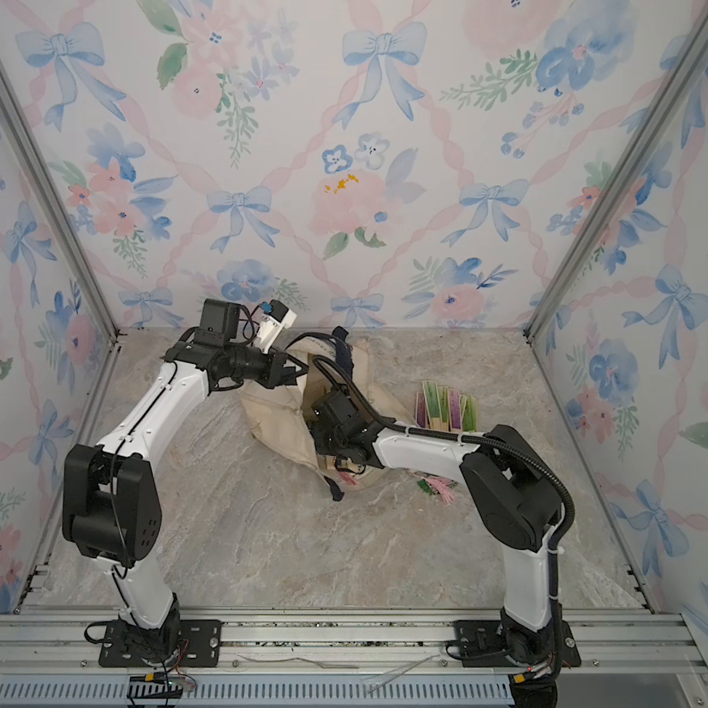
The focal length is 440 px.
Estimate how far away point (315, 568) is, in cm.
84.0
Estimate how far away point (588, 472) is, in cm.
102.2
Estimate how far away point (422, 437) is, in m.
0.635
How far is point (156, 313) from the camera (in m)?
1.234
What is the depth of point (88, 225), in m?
1.023
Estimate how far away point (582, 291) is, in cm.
107.0
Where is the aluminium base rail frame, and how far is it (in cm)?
(272, 658), 75.1 cm
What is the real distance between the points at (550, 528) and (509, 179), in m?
0.740
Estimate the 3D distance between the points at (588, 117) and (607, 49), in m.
0.109
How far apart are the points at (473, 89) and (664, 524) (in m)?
0.886
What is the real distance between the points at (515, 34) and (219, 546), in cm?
106.4
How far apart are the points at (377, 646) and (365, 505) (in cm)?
25.3
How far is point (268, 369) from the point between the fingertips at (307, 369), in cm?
10.6
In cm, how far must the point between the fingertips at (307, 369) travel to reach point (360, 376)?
13.6
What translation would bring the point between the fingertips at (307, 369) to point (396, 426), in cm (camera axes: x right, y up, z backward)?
13.7, -9.3, 13.5
